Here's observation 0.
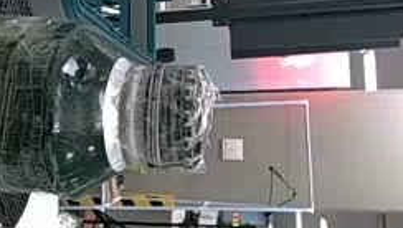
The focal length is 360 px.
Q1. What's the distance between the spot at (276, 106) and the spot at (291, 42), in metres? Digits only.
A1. 0.69

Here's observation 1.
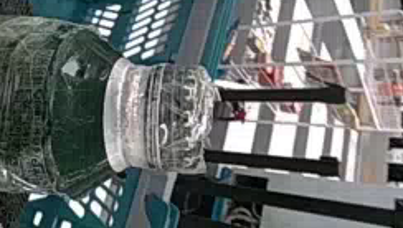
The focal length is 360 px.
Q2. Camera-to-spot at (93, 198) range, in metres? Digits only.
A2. 0.33

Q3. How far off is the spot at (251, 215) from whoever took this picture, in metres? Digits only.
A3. 2.11

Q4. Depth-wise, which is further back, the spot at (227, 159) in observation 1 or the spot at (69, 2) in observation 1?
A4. spot at (227, 159) in observation 1

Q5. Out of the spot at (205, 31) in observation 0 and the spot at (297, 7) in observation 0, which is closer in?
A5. spot at (297, 7) in observation 0

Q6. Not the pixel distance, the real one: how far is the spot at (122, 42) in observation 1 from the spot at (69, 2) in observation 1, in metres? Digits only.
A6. 0.13

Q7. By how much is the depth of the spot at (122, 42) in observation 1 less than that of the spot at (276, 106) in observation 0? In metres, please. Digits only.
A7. 1.80

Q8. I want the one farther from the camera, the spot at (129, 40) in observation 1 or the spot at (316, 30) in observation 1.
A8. spot at (316, 30) in observation 1

